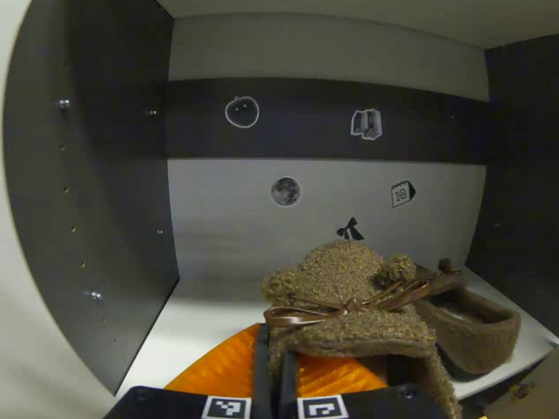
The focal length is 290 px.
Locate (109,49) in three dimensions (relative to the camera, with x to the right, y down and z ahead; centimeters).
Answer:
(-14.8, -15.5, 17.3)

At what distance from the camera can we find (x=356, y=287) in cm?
14.6

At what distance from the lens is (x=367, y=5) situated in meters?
0.26

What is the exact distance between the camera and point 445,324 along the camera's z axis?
0.21m

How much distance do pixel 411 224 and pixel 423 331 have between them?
0.33 m

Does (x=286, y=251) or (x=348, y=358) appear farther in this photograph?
(x=286, y=251)

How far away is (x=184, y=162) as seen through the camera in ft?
1.21

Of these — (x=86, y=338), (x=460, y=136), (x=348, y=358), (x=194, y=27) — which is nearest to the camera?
(x=348, y=358)

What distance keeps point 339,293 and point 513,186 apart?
375mm

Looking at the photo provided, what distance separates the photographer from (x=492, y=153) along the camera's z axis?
356 millimetres

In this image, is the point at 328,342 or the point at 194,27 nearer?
the point at 328,342

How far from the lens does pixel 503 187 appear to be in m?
0.34

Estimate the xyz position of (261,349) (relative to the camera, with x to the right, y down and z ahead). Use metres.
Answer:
(-0.008, 0.069, 0.107)

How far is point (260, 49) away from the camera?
324 millimetres

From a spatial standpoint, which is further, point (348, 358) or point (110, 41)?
point (110, 41)

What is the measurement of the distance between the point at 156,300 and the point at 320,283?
260 millimetres

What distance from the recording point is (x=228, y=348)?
11.3 cm

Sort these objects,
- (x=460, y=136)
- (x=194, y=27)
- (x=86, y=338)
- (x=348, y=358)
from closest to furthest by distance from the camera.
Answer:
(x=348, y=358) < (x=86, y=338) < (x=194, y=27) < (x=460, y=136)

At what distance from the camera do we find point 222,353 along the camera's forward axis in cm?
10.8

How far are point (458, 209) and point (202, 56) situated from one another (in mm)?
476

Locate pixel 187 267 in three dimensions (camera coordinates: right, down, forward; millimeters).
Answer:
(-145, 105, 419)

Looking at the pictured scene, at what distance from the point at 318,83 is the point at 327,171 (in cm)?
13.8

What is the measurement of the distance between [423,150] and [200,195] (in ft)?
1.10
